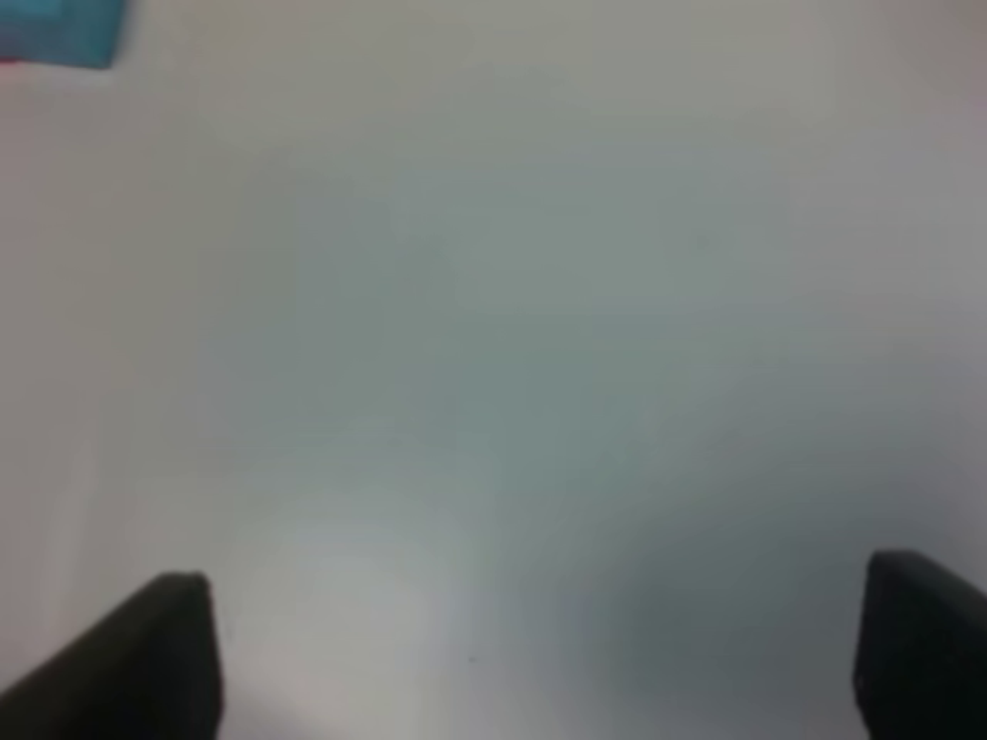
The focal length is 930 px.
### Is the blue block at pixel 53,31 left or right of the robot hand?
It's left for the blue block at pixel 53,31.

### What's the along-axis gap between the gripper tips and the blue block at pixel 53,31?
Estimated 0.267 m.

